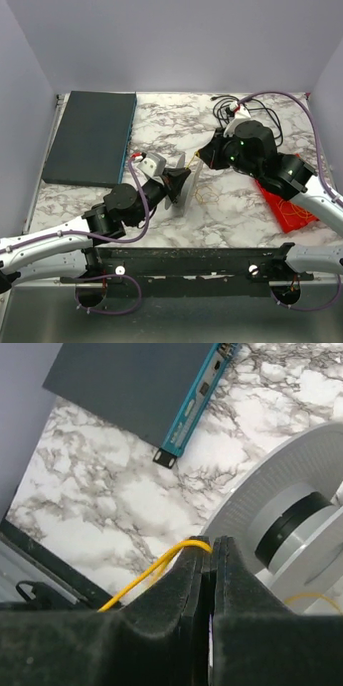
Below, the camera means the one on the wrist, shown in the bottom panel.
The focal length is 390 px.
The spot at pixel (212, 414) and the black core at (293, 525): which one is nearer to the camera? black core at (293, 525)
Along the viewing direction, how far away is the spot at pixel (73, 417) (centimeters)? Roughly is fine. 69
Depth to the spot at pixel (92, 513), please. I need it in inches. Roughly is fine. 25
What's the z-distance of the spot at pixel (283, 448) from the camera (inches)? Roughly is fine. 11
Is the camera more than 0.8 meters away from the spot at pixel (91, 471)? No.
